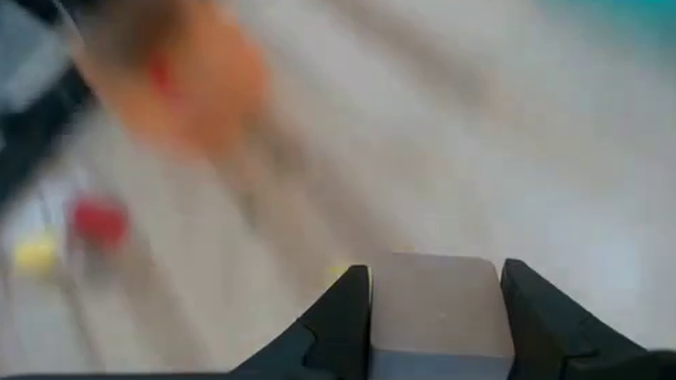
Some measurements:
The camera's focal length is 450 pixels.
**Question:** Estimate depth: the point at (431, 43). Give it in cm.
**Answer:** About 35.5 centimetres from the camera.

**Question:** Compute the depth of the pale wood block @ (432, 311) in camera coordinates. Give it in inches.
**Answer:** Around 3.3 inches.

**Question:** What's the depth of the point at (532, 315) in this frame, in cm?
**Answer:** Estimated at 7.4 centimetres.

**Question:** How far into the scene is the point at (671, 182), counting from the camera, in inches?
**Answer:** Estimated at 9.3 inches.

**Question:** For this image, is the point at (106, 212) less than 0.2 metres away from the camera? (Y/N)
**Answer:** N

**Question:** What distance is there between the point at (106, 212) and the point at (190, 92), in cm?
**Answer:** Close to 17.1 centimetres.

